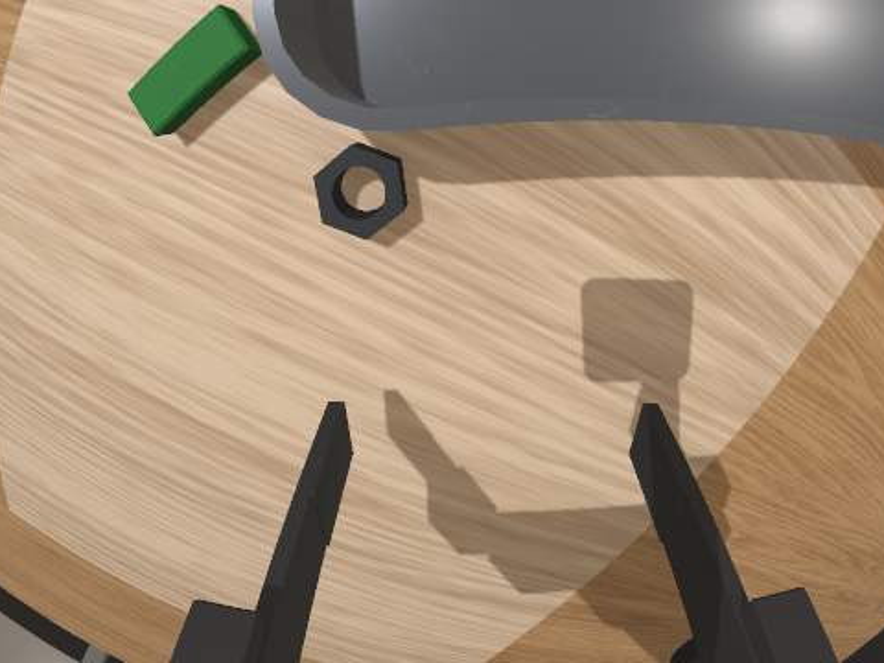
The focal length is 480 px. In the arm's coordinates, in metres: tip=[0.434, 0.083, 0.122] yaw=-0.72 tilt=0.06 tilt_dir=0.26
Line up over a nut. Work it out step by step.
Nut: at (345, 210)
Where the gripper would land: (487, 375)
Offset right in the image ≈ -0.047 m
Offset up in the image ≈ 0.065 m
Image right, in the arm's axes = (cos(yaw), sin(yaw)) = (cos(-0.72), sin(-0.72)) = (0.752, -0.659)
Image up, in the arm's axes = (-sin(yaw), cos(yaw)) = (0.659, 0.752)
Move = offset right * image right + offset up * image up = -0.047 * (0.752, -0.659) + 0.065 * (0.659, 0.752) = (0.007, 0.080) m
New position = tip + move = (0.434, 0.083) + (0.007, 0.080) = (0.441, 0.163) m
Distance to move = sqrt(0.007^2 + 0.080^2) = 0.080 m
Lined up before moving (within 0.02 m)? 0.080 >= 0.02, so no
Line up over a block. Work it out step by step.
Block: at (194, 70)
Where the gripper would land: (487, 375)
Offset right in the image ≈ -0.093 m
Offset up in the image ≈ 0.114 m
Image right, in the arm's axes = (cos(yaw), sin(yaw)) = (cos(-0.72), sin(-0.72)) = (0.752, -0.659)
Image up, in the arm's axes = (-sin(yaw), cos(yaw)) = (0.659, 0.752)
Move = offset right * image right + offset up * image up = -0.093 * (0.752, -0.659) + 0.114 * (0.659, 0.752) = (0.005, 0.147) m
New position = tip + move = (0.434, 0.083) + (0.005, 0.147) = (0.439, 0.230) m
Distance to move = sqrt(0.005^2 + 0.147^2) = 0.147 m
Lined up before moving (within 0.02 m)? 0.147 >= 0.02, so no
